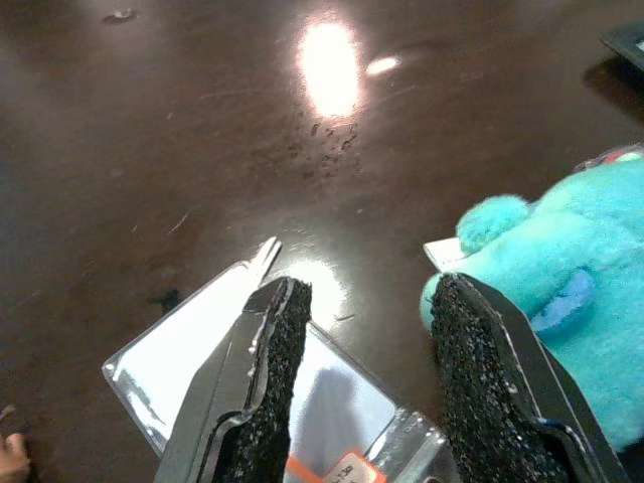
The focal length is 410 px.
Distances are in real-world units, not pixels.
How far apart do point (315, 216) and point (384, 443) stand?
94 mm

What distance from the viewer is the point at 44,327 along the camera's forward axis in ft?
0.526

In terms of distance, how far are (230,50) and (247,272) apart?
17.1 centimetres

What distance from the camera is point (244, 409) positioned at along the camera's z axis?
0.217 ft

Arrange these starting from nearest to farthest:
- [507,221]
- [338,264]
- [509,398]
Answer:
[509,398], [507,221], [338,264]

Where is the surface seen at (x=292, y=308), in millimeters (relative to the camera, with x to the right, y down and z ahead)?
(-7, 16, 95)

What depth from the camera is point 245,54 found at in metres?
0.259

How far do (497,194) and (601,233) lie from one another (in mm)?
65

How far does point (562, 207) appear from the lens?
122mm

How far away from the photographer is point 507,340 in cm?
7.3

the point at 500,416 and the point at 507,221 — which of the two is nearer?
the point at 500,416

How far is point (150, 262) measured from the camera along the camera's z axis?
0.174 m

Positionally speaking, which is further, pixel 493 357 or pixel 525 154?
pixel 525 154

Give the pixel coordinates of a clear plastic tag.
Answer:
(179, 344)

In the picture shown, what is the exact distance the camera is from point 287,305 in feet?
0.299

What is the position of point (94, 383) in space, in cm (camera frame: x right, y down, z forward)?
(-8.3, 5.1, 14.5)

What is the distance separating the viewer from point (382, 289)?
0.155 meters

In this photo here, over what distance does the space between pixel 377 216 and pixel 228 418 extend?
12.3 centimetres
